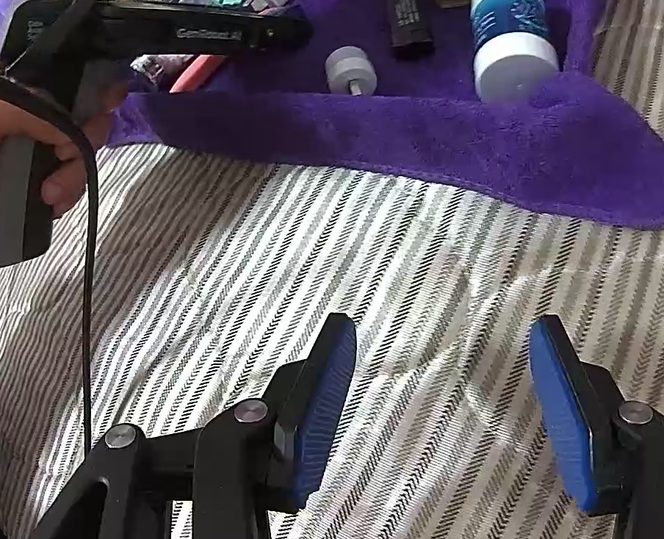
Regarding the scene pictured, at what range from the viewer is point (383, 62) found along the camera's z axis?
0.728 ft

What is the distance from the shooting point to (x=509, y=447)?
132mm

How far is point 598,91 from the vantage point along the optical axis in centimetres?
12.5

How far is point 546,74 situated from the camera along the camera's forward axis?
151mm

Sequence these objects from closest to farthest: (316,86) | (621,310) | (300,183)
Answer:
(621,310), (300,183), (316,86)

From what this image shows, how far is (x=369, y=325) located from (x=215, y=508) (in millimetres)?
117

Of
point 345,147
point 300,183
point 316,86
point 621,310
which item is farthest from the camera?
point 316,86

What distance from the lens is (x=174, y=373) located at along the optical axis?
0.651 ft

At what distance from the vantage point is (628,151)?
0.423ft

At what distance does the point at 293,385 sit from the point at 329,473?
82mm

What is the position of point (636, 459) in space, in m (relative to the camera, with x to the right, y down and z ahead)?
(0.047, 0.034, 0.057)

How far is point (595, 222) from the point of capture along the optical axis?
147 millimetres

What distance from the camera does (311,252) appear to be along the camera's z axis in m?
0.195

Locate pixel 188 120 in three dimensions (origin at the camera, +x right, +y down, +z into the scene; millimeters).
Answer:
(-82, -78, 232)

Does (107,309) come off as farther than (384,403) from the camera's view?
Yes

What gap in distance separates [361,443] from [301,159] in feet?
0.429

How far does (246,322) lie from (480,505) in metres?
0.118

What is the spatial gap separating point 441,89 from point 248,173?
107 millimetres

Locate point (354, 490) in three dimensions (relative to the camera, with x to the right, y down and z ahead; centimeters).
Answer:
(0.4, 7.9, 14.8)

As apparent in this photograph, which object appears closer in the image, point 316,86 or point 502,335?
point 502,335

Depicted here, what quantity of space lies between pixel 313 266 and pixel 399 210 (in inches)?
1.70

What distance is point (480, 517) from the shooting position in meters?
0.127
